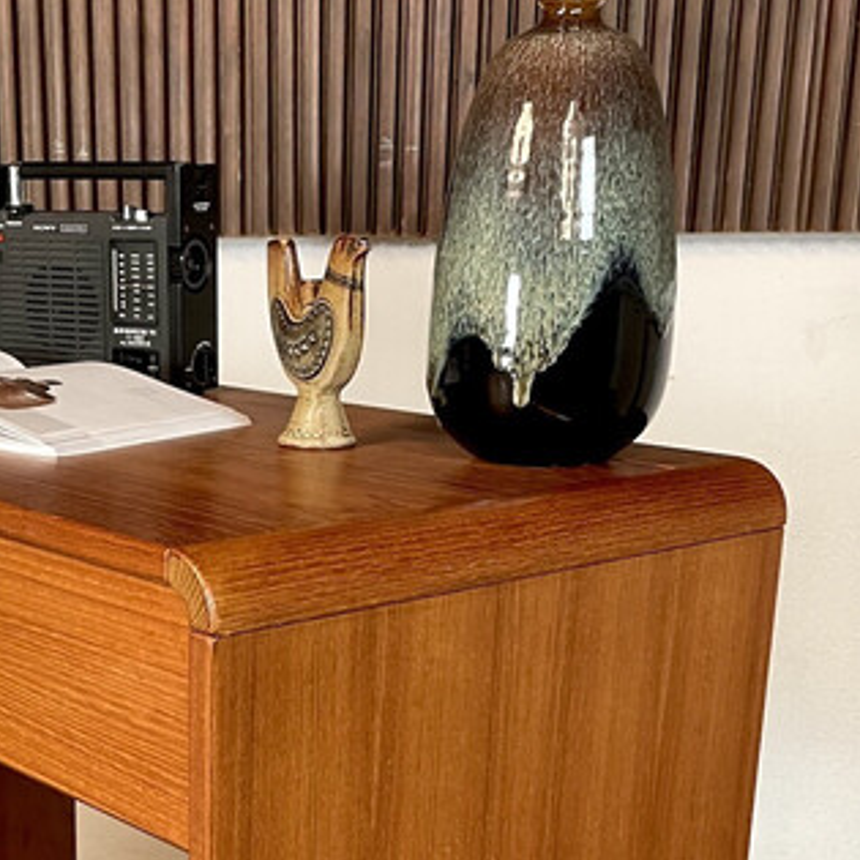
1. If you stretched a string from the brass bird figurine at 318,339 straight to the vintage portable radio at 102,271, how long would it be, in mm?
About 393 millimeters
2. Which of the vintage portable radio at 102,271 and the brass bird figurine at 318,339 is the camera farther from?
The vintage portable radio
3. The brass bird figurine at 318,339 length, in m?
About 0.140 meters
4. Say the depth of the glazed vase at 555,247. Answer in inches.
About 68.7 inches
